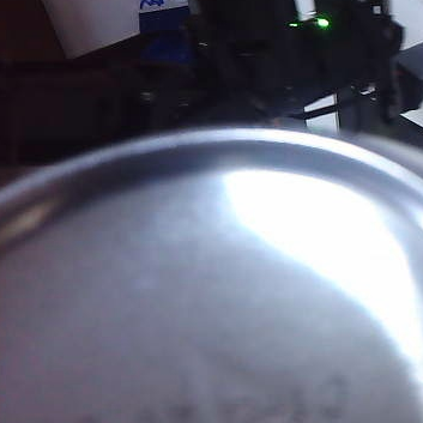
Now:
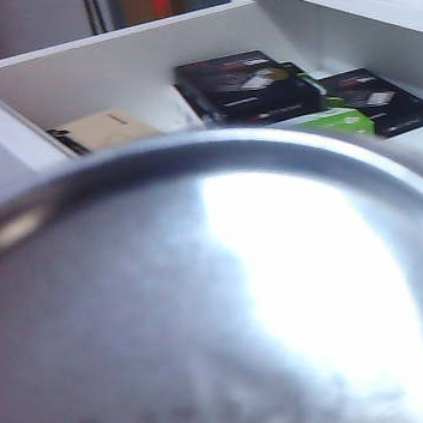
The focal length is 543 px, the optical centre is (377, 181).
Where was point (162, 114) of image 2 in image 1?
hidden
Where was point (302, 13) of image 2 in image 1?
out of view
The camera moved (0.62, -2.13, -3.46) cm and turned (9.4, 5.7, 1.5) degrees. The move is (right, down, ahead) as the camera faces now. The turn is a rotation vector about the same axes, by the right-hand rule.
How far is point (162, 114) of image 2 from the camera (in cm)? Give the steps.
In image 1: hidden, so can't triangulate
Depth by eye: about 57.5 cm
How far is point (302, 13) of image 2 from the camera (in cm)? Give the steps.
In image 1: out of view, so can't triangulate
Depth by eye: about 68.5 cm
